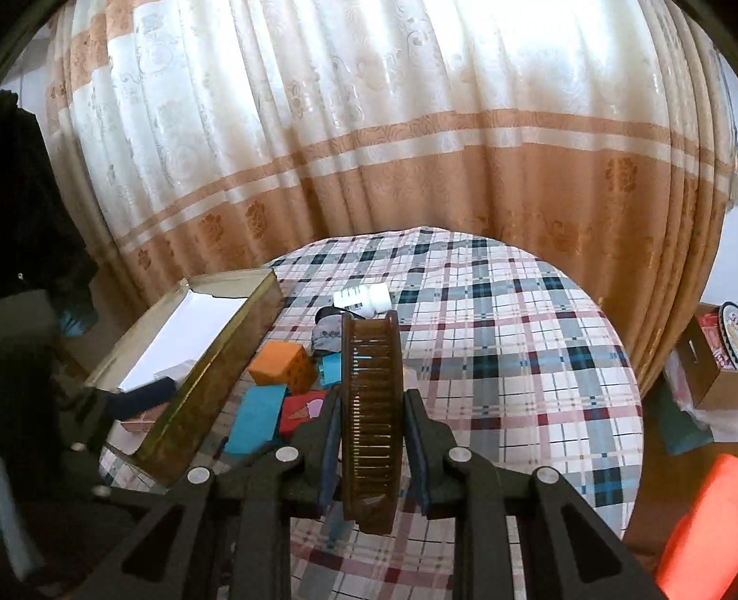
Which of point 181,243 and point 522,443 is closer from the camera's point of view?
point 522,443

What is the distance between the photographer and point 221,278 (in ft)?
1.342

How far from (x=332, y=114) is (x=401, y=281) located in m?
0.331

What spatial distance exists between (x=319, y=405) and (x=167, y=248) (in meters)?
0.822

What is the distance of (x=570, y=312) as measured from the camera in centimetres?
23.1

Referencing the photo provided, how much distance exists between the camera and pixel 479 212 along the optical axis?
1.559ft

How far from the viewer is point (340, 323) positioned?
23.9 centimetres

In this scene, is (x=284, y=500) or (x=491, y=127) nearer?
(x=284, y=500)

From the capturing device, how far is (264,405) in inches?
7.97

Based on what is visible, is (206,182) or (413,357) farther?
(206,182)

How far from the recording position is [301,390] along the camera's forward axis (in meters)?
0.236

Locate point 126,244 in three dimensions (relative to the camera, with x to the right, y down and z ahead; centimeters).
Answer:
(-86.3, -21.9, 78.1)

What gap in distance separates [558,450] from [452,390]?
9.3cm

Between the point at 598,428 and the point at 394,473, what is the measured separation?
5.71 inches

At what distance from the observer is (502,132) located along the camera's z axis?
0.381 m

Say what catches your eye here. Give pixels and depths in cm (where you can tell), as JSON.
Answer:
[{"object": "brown comb", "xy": [368, 400], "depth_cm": 10.8}, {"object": "curtain", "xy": [366, 134], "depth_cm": 43.9}, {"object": "round table", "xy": [533, 375], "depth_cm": 19.4}, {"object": "round tin", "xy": [732, 346]}]

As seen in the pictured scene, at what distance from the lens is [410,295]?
33.1 cm

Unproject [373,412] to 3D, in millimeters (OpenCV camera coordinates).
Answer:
(2, 43, 107)
